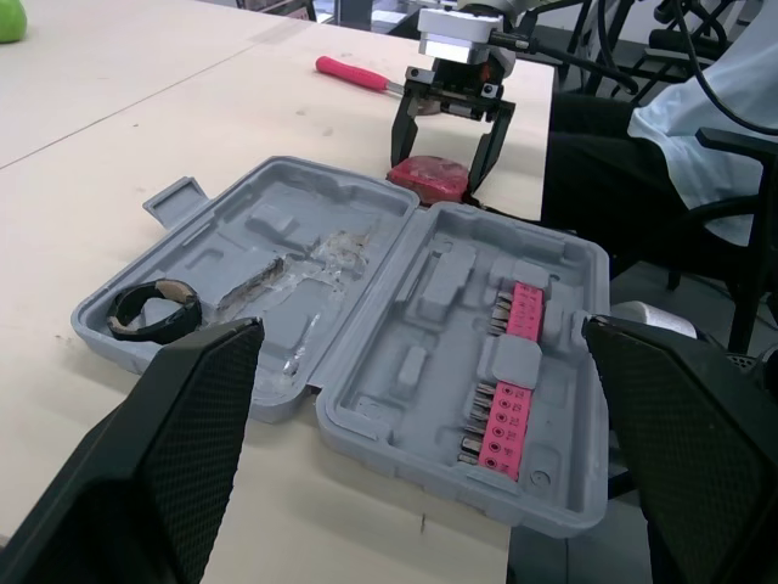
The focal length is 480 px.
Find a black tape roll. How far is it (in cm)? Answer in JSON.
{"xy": [128, 303], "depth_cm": 24.3}
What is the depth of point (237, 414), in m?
0.087
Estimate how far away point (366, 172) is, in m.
0.403
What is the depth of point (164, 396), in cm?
6.5
